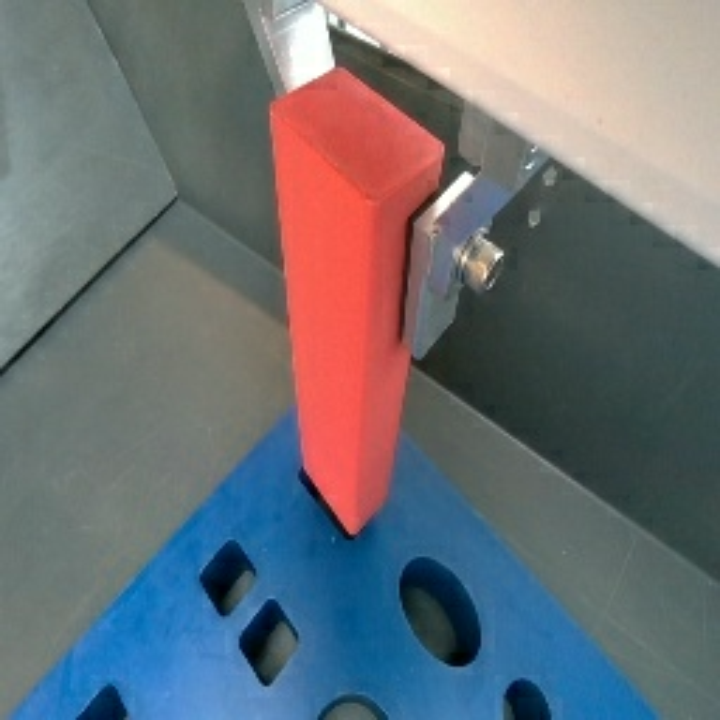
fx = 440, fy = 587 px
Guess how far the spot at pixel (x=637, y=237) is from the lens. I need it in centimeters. 23.1 centimetres
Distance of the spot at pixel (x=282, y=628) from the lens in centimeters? 25.7 centimetres
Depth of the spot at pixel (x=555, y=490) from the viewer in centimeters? 30.4 centimetres
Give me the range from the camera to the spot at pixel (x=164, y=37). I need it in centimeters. 34.7 centimetres
